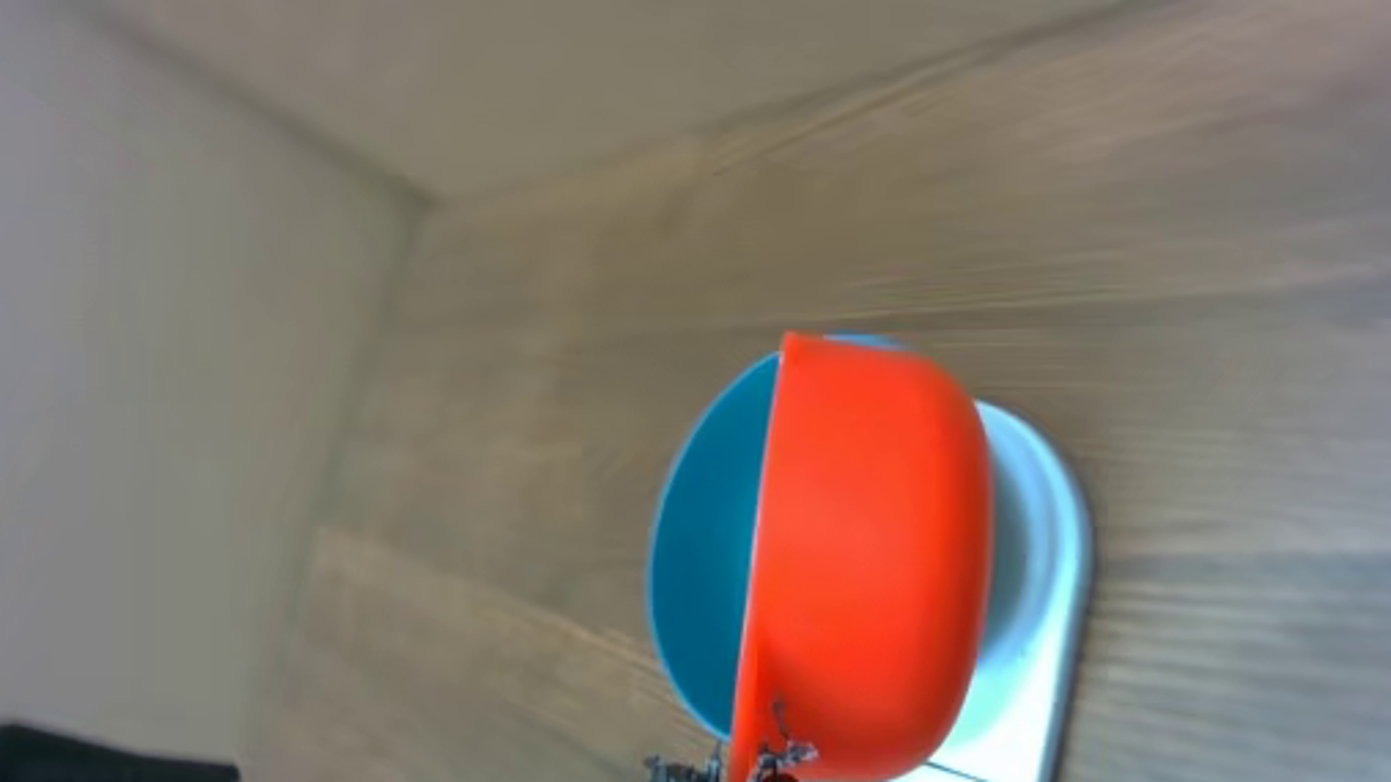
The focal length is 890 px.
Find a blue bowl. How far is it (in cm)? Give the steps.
Location: (706, 522)
Endpoints: (682, 698), (722, 393)
Size in the image = √((722 - 682)² + (698 - 393)²) = 308 px
Physical size ≈ 13.5 cm
Depth = focal length × physical size / size in the image = 890 × 13.5 / 308 = 39.0 cm
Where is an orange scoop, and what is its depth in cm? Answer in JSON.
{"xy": [871, 547], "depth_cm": 10.2}
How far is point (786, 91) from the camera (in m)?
0.587
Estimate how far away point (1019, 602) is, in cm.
34.8
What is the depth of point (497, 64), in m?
0.641
